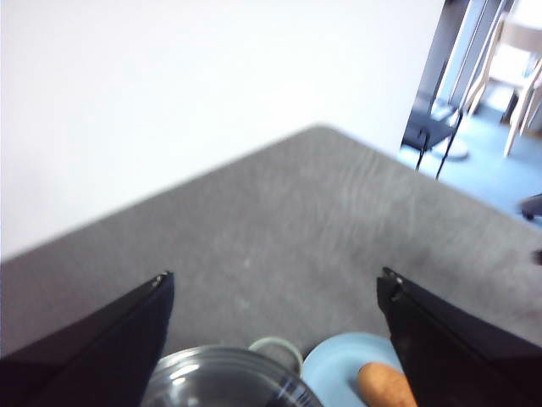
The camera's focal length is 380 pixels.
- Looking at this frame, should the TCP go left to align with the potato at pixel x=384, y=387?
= No.
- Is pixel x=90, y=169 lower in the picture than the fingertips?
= No.
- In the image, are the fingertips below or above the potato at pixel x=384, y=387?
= Above.
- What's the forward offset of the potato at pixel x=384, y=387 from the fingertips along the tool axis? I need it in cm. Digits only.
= 26.2
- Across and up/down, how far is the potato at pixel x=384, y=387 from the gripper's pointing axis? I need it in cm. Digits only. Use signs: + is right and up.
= (13.6, -31.8)
